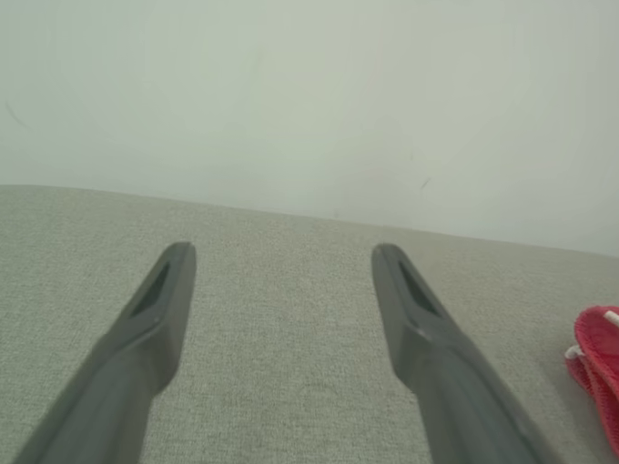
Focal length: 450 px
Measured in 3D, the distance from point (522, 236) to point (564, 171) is 114 millimetres.
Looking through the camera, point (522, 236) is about 732 millimetres away.
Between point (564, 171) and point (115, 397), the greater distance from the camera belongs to point (564, 171).
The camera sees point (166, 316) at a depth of 82 millimetres.
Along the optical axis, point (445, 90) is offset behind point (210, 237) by 231 millimetres.
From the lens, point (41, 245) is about 338 millimetres away.
